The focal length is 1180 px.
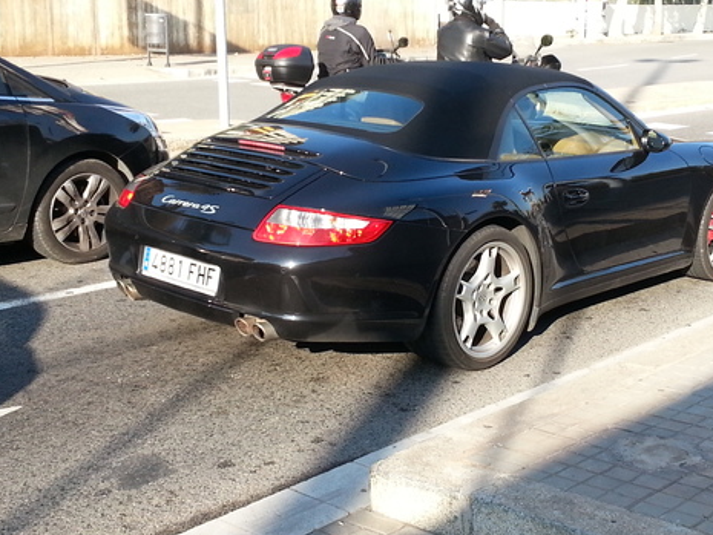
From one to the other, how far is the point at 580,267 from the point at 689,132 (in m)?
10.2

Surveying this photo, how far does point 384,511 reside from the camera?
13.6 ft

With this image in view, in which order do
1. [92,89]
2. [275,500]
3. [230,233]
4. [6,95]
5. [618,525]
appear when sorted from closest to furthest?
[618,525] < [275,500] < [230,233] < [6,95] < [92,89]

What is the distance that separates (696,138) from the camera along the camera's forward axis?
1498 centimetres

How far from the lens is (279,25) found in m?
33.0

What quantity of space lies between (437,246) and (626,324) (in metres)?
1.84

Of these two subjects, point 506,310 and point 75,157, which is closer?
point 506,310

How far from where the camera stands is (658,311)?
7.02 m

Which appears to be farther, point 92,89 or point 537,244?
point 92,89

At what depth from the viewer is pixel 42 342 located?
20.6 feet

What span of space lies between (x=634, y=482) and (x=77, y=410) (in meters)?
2.48

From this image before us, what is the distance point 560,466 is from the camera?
428cm

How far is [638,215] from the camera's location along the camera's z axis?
665 cm

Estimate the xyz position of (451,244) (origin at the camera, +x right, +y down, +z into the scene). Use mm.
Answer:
(444, -107, 5485)

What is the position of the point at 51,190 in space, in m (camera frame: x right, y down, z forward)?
(-1.98, -0.50, 7.73)

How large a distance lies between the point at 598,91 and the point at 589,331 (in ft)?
4.72

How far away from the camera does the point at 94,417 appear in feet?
17.0

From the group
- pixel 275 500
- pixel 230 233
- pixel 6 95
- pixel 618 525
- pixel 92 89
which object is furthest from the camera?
pixel 92 89

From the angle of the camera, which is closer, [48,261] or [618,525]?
[618,525]

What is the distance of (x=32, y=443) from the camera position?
4879mm

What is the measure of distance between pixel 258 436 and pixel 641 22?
52.3m

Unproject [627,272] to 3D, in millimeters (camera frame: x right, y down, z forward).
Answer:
(1546, 27, 6656)

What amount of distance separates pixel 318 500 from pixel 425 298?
4.56ft
